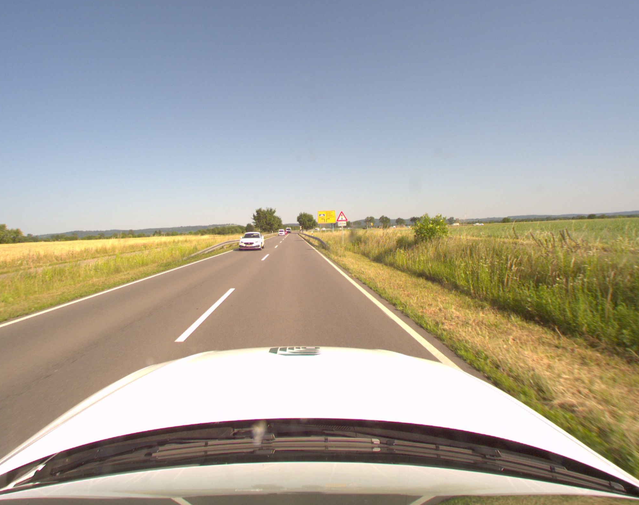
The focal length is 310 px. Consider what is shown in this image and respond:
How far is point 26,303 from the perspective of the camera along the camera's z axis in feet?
21.6

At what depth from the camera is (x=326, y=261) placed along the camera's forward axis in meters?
15.2

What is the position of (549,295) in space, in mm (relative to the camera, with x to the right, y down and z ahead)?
(3865, 702, 5792)

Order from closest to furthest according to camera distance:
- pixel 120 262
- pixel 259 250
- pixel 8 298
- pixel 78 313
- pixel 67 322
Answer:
pixel 67 322, pixel 78 313, pixel 8 298, pixel 120 262, pixel 259 250

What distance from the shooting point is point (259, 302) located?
6.69 metres

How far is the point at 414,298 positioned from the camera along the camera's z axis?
22.5ft

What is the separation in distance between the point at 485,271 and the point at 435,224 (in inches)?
241

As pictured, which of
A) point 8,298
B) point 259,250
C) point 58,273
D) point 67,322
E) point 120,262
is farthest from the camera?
point 259,250

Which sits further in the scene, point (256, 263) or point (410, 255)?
point (256, 263)

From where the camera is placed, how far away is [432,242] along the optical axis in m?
12.8

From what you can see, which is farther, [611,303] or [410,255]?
[410,255]

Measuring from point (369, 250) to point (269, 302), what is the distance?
12496 millimetres

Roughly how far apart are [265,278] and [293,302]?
3519 millimetres

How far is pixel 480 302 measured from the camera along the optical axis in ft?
22.9

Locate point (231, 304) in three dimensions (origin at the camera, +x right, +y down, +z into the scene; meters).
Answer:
(-1.89, 1.07, 6.54)

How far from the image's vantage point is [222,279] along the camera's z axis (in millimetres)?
9965

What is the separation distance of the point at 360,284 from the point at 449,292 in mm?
2213

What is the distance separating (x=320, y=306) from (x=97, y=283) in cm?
729

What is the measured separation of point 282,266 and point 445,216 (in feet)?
23.6

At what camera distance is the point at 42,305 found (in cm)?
620

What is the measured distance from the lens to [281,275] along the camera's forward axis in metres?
10.7

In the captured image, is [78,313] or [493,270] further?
[493,270]

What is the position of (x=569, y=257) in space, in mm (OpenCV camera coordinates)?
(4884, 62, 6684)
